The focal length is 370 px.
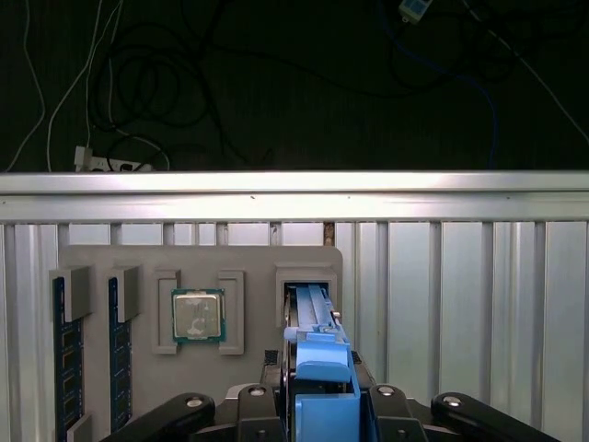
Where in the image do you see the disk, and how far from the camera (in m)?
(322, 354), 0.128 m

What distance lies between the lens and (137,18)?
1091 mm

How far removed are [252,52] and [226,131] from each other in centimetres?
24.6

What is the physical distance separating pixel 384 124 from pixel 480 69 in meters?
0.340

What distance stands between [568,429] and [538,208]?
171 mm

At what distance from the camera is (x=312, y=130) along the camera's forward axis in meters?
1.102

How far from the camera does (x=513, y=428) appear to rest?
3.74 inches

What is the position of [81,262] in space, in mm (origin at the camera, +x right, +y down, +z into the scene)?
(-155, 27, 262)

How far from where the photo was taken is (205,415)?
0.101 m

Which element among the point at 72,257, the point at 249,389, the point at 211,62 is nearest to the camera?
the point at 249,389

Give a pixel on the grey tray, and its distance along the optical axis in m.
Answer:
(138, 261), 0.262 m

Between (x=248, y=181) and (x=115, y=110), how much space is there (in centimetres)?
103.0

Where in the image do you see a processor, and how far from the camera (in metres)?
[199,315], 0.252 metres

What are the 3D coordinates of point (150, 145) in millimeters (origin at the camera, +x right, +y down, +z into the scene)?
(-440, -247, 1106)

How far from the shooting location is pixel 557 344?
27.5cm

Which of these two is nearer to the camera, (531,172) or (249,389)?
(249,389)

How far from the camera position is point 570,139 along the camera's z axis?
1110mm

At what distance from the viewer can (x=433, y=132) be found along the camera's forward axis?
43.50 inches

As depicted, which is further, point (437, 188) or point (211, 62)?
point (211, 62)

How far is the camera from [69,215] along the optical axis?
0.270 meters
